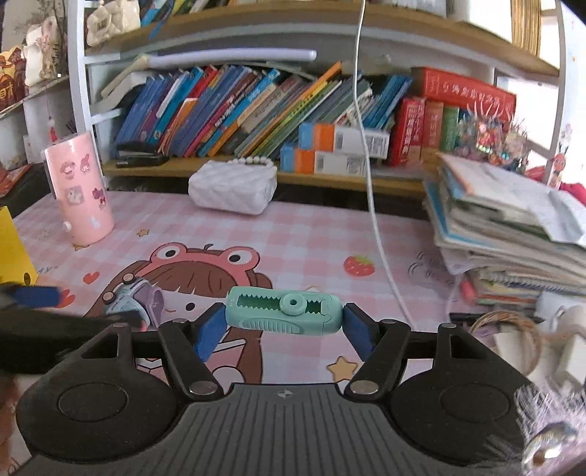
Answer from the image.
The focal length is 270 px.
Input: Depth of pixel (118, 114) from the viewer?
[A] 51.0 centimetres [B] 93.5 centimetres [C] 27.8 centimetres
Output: A
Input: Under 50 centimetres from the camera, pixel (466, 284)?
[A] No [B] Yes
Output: B
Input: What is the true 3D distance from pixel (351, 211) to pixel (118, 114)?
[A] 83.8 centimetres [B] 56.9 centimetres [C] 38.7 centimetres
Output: B
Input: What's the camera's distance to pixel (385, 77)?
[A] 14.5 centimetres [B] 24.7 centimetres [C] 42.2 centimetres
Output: C
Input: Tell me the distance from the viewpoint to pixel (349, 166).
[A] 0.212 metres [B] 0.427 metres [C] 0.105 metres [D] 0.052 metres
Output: B
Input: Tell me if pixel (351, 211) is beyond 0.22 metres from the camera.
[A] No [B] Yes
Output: B
